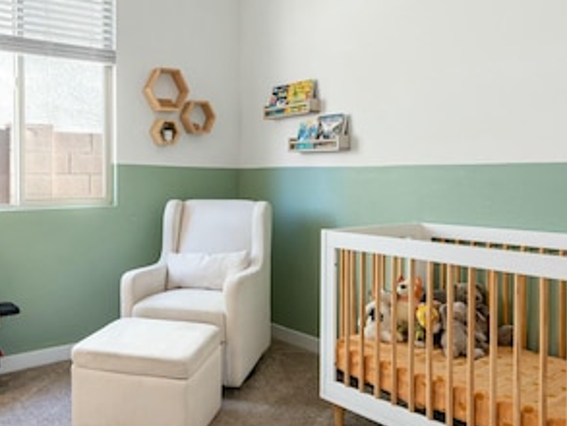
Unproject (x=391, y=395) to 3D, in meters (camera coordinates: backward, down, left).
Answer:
(-2.20, 0.68, -0.39)

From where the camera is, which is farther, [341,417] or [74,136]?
[74,136]

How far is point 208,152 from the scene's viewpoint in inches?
146

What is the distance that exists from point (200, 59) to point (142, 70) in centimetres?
47

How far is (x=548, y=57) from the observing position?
2.45 m

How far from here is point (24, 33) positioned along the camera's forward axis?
279 cm

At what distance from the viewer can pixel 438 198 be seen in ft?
9.35

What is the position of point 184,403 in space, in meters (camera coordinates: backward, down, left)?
(-2.07, 0.71, 0.38)

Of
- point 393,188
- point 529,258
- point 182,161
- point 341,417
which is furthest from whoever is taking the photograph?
point 182,161

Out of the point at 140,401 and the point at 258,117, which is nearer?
the point at 140,401

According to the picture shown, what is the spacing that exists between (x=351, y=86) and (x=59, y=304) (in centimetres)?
207

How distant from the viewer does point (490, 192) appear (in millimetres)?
2665

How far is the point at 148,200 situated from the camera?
3.38 m

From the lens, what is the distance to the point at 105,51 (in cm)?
312

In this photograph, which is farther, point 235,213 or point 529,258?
point 235,213

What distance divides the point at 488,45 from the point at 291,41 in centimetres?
126

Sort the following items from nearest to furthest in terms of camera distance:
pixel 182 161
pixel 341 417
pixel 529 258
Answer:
pixel 529 258 < pixel 341 417 < pixel 182 161

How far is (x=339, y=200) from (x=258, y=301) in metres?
0.78

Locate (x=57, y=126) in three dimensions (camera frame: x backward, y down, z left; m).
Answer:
(-3.00, -0.50, 1.32)

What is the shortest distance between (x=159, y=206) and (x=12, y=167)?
946 mm

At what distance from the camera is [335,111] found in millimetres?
3251

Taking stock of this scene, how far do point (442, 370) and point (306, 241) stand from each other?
4.91 ft

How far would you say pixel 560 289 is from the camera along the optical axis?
2303mm
